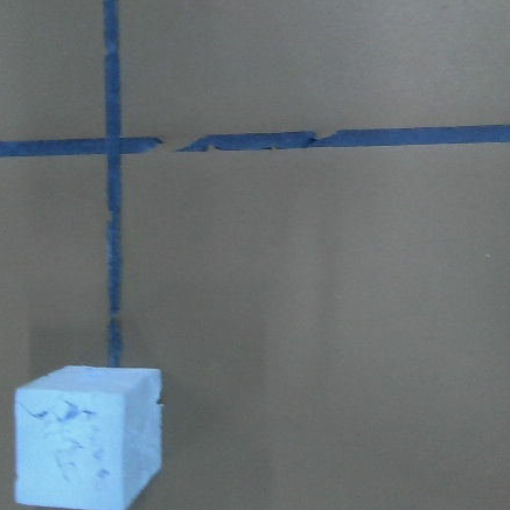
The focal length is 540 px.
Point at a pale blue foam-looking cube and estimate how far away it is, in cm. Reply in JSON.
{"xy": [85, 420], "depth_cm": 25.9}
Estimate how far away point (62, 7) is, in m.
0.328
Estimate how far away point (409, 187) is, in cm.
30.7
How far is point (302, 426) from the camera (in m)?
0.311
